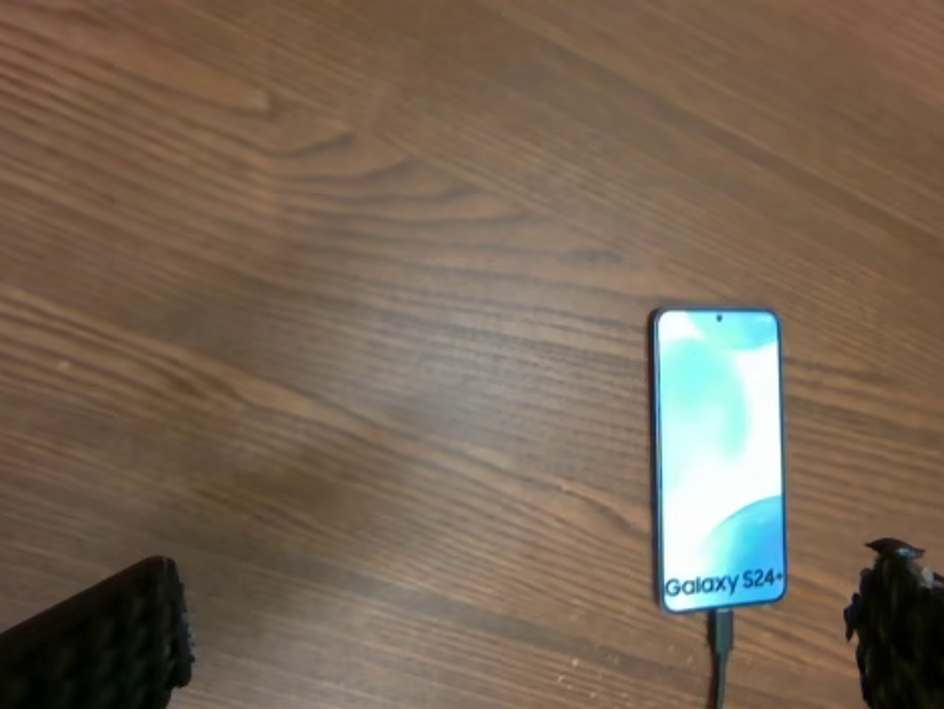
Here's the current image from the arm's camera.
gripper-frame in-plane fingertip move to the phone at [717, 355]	right: 11 centimeters and down: 8 centimeters
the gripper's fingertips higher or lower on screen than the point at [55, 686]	higher
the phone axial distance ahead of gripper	24 centimeters
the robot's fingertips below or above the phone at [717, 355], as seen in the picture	below
